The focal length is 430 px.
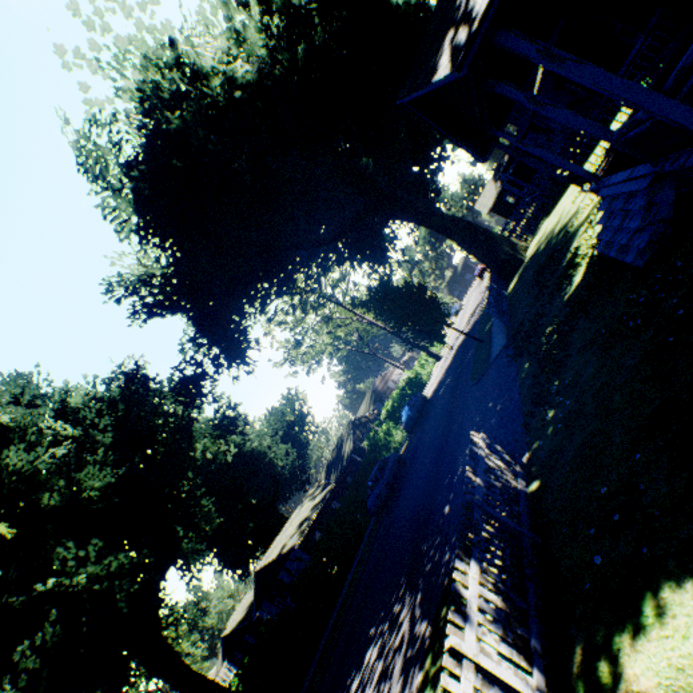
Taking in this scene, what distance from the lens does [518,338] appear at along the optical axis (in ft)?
53.8

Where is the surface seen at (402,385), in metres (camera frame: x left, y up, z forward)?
(-7.09, -5.05, 53.52)

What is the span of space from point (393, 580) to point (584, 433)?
9187 millimetres

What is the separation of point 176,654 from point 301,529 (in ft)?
52.3

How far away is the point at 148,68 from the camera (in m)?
22.6

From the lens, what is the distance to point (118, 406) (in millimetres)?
30594

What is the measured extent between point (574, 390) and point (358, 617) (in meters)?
12.1

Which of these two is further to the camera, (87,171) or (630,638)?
(87,171)

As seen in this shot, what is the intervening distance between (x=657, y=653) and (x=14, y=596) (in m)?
24.7

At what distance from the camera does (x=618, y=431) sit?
6.14m

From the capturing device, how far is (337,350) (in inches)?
2705

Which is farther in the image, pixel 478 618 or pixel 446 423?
pixel 446 423

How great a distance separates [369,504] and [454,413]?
330 inches

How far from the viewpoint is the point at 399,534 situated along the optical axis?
1664cm

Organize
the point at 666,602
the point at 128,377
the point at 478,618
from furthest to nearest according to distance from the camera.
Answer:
the point at 128,377, the point at 478,618, the point at 666,602

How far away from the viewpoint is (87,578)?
2175cm

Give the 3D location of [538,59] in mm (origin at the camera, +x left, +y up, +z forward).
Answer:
(-2565, 3800, 5864)

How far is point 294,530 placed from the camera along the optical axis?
42015 mm

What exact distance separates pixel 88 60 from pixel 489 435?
29.1 m

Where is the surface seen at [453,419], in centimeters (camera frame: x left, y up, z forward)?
(-500, -349, 1983)

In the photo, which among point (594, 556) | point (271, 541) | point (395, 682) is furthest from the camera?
point (271, 541)

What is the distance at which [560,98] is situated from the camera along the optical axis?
3325 cm
